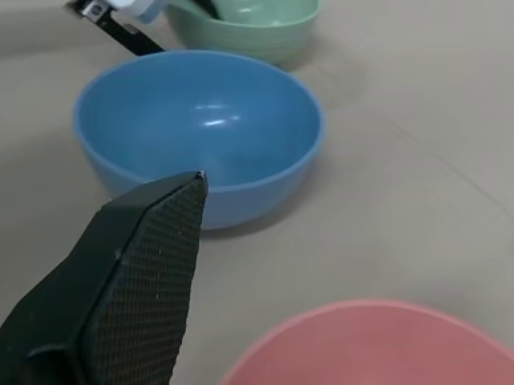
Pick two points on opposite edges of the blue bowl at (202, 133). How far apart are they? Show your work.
Real size ≈ 12.4 cm
Endpoints: (84, 88), (307, 173)
Apparent size = √((307 − 84)² + (173 − 88)²) = 239 px
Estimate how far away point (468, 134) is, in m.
0.42
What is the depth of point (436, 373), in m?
0.22
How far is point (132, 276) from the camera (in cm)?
6.6
